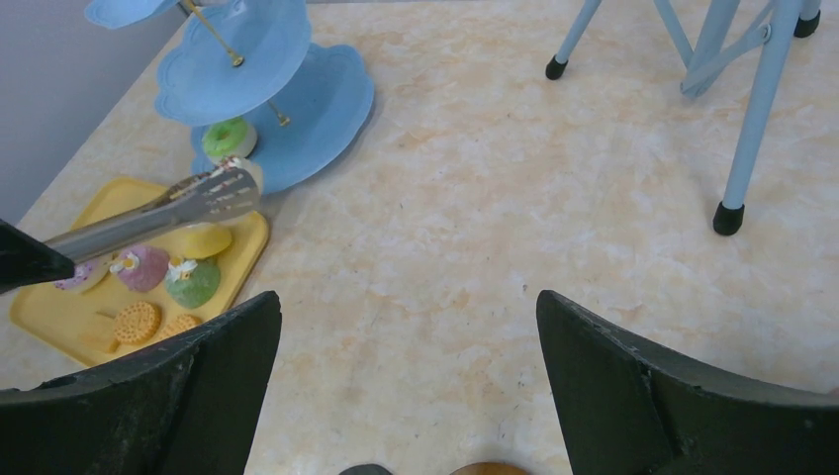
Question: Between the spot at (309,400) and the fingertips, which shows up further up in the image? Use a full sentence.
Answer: In the image, the fingertips appear further up.

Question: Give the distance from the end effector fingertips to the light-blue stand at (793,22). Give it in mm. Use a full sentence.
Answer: The light-blue stand at (793,22) sits 293 millimetres from the gripper's fingertips.

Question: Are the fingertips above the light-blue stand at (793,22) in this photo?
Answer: No.

